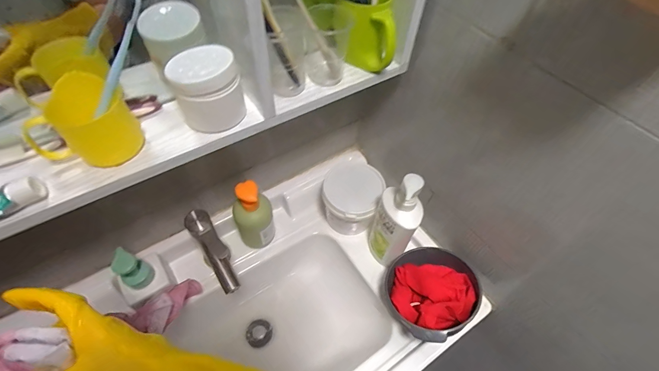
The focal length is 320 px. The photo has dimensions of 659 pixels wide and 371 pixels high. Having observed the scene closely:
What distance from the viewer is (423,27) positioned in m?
0.477

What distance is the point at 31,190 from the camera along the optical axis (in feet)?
1.059

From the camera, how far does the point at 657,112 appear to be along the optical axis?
29.6 cm

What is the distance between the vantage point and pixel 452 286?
1.946 ft

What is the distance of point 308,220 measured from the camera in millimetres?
747

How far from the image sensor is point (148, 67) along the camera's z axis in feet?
1.589

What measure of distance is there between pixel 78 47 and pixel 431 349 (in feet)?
2.269

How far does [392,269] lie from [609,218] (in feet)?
1.162

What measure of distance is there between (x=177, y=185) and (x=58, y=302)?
301mm

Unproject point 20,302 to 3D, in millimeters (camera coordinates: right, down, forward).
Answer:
(-265, 100, 276)

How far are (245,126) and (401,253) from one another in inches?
15.65

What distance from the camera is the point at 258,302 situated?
76.4cm

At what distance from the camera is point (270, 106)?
0.420m

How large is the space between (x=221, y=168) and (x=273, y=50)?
27.1cm

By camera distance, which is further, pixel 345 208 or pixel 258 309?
pixel 258 309

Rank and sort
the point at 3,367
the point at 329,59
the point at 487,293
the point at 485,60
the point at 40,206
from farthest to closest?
the point at 487,293 → the point at 329,59 → the point at 485,60 → the point at 40,206 → the point at 3,367

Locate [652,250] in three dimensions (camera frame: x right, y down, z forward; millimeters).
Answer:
(349, 70, 349)

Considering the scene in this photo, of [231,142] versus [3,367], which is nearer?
[3,367]

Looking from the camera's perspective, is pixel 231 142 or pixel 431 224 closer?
pixel 231 142

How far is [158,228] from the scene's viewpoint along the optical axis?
614 mm

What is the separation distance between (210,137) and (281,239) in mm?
370

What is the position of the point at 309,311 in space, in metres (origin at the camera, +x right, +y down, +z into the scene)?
(-0.047, 0.303, 0.773)

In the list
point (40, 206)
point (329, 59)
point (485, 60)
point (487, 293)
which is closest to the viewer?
point (40, 206)
